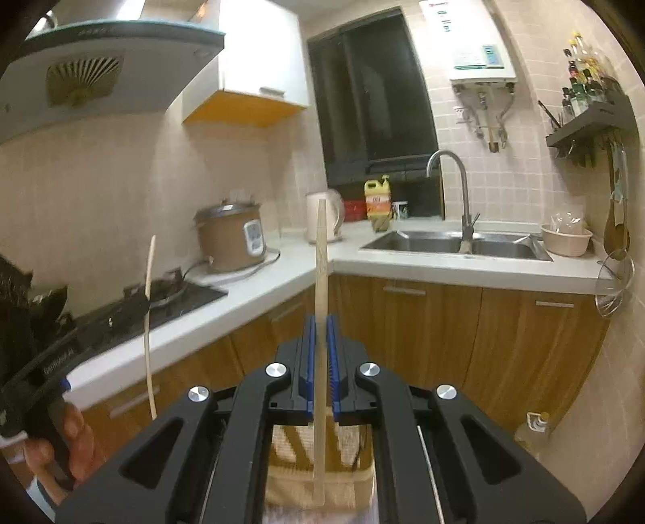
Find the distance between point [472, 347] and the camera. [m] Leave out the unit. 0.669
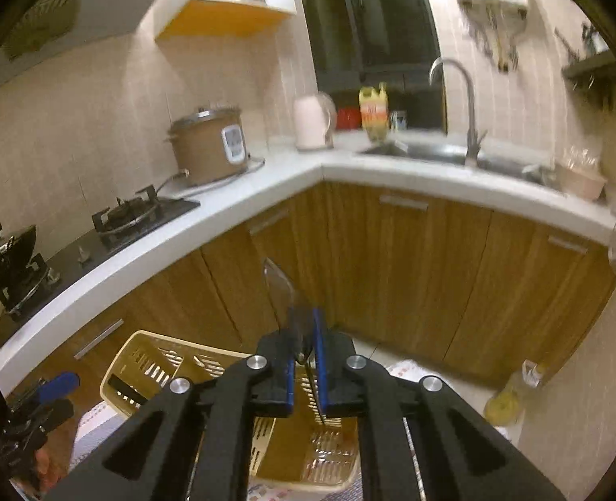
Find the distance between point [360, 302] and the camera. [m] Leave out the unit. 0.992
